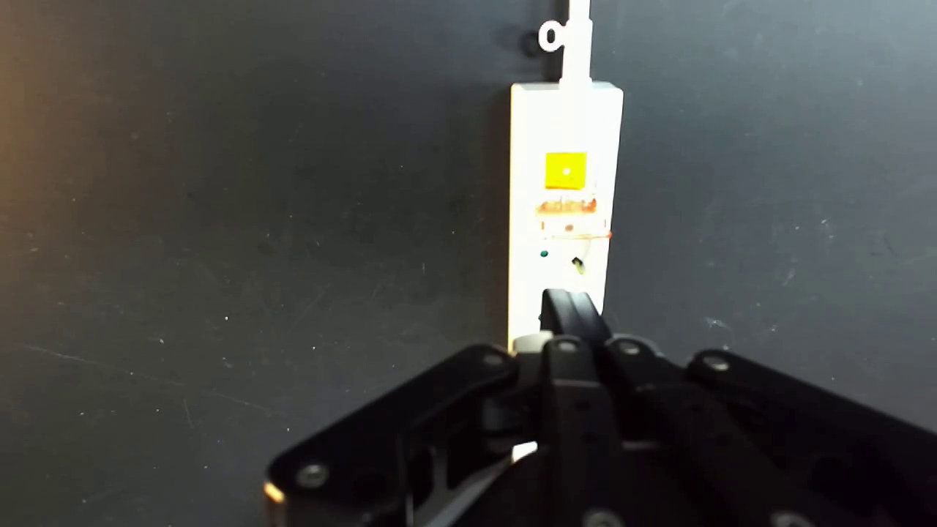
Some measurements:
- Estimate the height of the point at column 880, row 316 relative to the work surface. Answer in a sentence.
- It's 0 millimetres up.
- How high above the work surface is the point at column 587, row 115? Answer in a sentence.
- It's 31 millimetres up.
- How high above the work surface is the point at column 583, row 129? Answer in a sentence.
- It's 31 millimetres up.
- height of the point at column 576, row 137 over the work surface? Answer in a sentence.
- It's 31 millimetres up.
